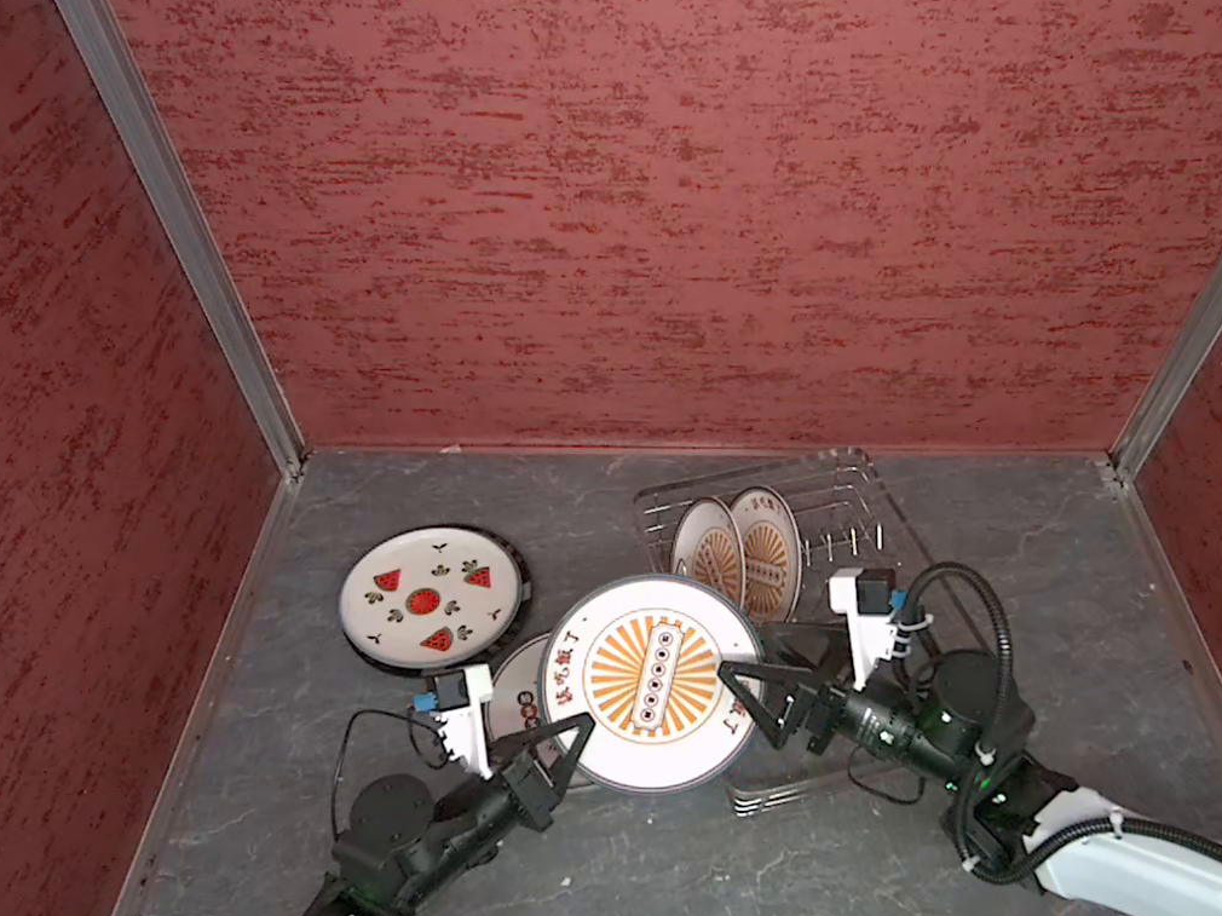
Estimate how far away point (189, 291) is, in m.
1.037
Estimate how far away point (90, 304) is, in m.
0.850
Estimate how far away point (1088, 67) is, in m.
0.879
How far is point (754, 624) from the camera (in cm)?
76.3
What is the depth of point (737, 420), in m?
1.249
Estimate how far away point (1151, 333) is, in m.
1.138
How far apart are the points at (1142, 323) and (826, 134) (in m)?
0.508
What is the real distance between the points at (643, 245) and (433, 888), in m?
0.722
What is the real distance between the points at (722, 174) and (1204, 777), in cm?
84.1
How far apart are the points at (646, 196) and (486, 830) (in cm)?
67.8
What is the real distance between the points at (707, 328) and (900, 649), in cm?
56.8
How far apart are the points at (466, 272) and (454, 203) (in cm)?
9.3
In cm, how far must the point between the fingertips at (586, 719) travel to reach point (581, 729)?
1.3
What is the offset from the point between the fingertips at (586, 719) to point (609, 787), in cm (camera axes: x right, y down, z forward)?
2.1, 5.9, -0.3
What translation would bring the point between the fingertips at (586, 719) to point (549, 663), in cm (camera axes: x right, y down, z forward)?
-2.8, -5.3, -2.8
